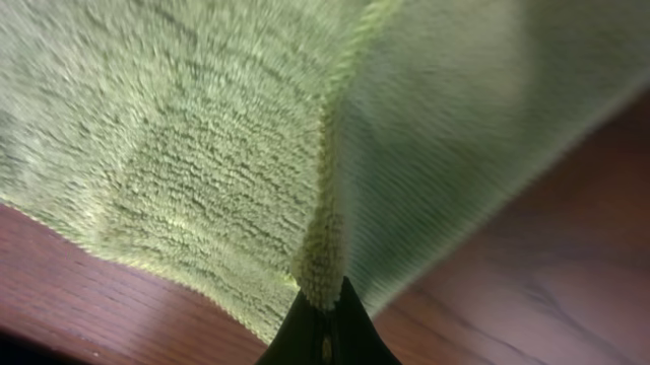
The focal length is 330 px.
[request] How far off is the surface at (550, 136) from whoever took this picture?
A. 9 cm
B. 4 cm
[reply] A.
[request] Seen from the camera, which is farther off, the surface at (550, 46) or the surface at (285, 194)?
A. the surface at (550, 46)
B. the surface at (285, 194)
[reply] B.
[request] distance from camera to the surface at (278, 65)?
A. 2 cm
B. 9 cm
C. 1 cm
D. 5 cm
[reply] B.
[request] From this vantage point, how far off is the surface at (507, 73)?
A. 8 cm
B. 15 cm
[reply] A.
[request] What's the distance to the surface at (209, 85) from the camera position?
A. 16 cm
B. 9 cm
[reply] B.
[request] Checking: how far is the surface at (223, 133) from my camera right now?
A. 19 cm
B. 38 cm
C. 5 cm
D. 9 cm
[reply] D.
